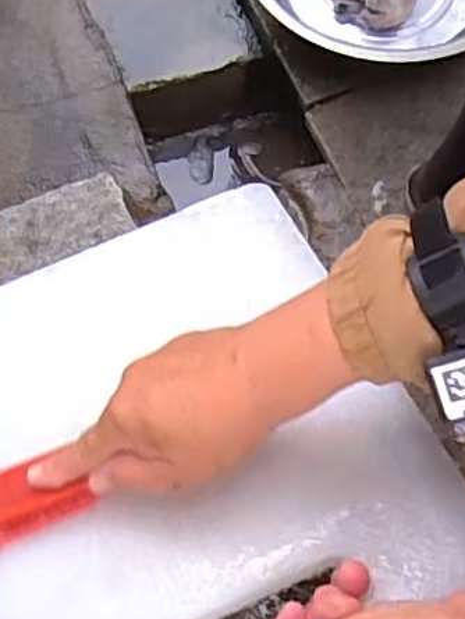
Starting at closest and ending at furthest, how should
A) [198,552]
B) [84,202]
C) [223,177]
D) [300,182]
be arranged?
[198,552] < [84,202] < [300,182] < [223,177]

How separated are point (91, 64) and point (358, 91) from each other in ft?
1.044

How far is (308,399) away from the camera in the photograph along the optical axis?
0.415 meters

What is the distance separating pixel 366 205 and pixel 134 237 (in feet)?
0.989

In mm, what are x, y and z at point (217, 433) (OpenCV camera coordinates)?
(-8, 63, 430)

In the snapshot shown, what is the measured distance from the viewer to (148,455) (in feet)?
1.459

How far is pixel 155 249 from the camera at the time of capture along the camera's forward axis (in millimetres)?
670

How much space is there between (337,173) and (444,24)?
22.7cm

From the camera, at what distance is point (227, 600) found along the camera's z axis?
0.442 m

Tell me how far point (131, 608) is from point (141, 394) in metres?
0.110

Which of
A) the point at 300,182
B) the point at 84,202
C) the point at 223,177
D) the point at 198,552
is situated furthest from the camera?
the point at 223,177

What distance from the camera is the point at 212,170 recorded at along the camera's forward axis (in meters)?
1.043

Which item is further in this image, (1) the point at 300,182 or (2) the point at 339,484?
(1) the point at 300,182

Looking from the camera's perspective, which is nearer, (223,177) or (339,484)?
(339,484)

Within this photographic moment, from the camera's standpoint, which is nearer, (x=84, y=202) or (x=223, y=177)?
(x=84, y=202)

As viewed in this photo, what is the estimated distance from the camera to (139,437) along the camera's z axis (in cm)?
44.6

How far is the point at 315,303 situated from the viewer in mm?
409

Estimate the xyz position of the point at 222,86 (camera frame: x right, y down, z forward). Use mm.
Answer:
(-14, -291, 982)

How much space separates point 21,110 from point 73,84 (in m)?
0.067

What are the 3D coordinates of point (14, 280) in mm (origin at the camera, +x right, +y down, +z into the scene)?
(-188, -27, 674)

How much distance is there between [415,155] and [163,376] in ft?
1.753

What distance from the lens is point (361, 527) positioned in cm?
44.4

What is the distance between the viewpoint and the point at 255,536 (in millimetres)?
453
